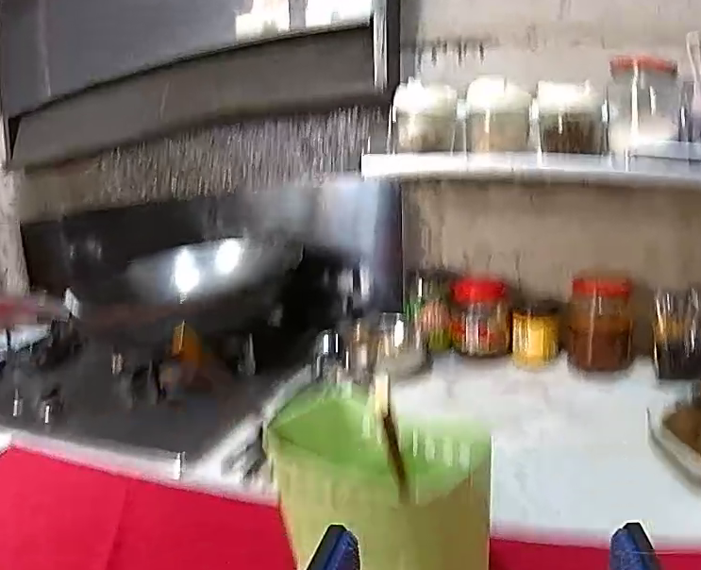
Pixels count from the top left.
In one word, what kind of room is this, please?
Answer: Kitchen
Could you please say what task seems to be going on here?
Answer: The gripper seems to be reaching towards or handling the green container, though the exact task isn't clear.
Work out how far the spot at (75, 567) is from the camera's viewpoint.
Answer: 44.1cm
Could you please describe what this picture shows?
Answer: A blurry view from a gripper shows a light green container with a stick-like object in it, in front of a stove with a pan and a white counter and shelf lined with jars.
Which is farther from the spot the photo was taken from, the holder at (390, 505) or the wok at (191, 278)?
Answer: The wok
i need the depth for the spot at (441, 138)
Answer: 73.9cm
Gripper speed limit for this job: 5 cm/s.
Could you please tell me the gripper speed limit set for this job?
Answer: 5 cm/s
